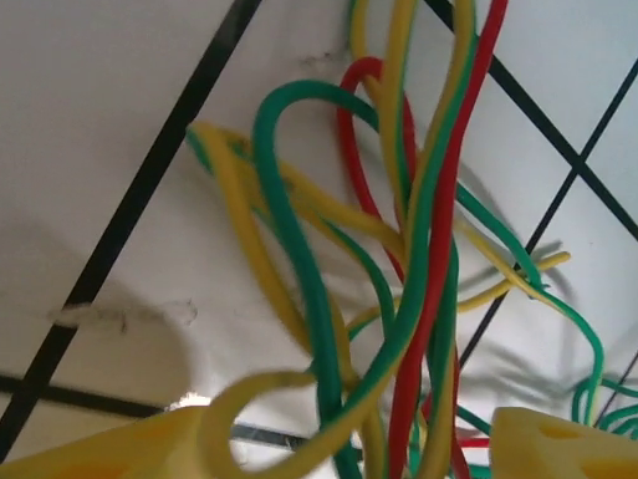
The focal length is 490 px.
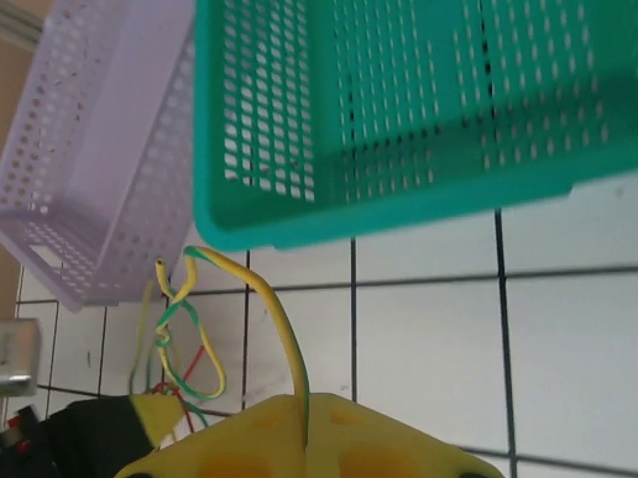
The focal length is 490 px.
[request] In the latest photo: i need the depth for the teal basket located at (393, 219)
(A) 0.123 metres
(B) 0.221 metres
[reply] (B)
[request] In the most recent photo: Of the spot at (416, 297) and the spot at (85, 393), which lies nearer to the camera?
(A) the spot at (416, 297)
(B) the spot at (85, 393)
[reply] (A)
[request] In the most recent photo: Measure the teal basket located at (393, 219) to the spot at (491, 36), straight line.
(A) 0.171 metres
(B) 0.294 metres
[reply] (A)
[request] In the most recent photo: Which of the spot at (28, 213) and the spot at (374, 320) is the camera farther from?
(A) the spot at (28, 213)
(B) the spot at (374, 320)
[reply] (A)
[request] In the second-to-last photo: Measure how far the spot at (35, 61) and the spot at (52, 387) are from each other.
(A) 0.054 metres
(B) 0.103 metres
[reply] (A)
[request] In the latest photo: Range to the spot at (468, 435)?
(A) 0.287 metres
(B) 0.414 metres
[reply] (A)
